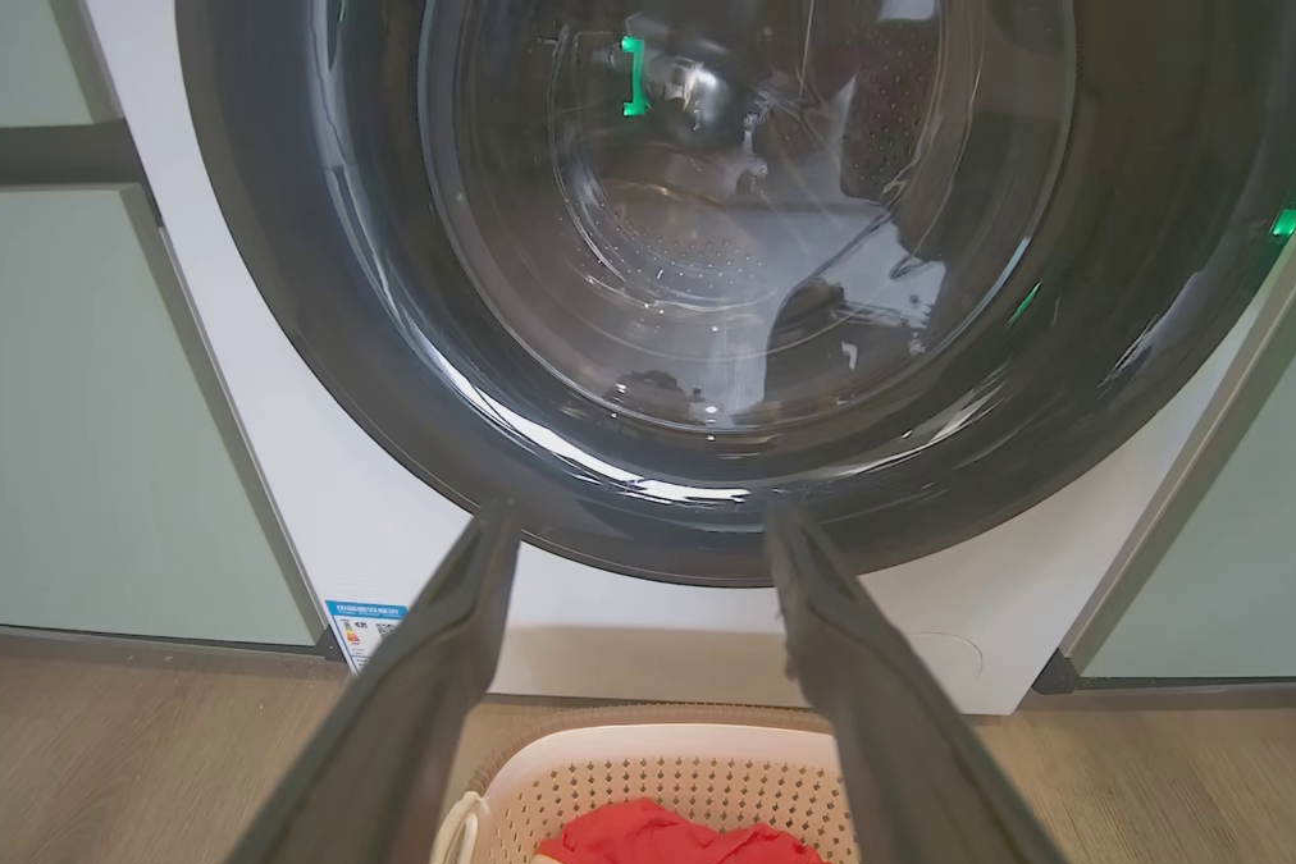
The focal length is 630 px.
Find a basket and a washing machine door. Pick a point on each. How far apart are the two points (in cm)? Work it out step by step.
Basket: pixel (638, 767), depth ≈ 45.4 cm
Washing machine door: pixel (359, 319), depth ≈ 33.7 cm
Offset across the image ≈ 33.4 cm
Depth offset = 45.4 - 33.7 = 11.7 cm
Straight-line distance = sqrt(offset across the image^2 + depth offset^2) = sqrt(33.4^2 + 11.7^2) = 35.4 cm
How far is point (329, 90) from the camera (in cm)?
28.5
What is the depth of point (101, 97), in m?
0.296
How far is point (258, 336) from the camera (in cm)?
36.9
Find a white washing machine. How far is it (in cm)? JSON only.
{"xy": [359, 524], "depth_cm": 45.6}
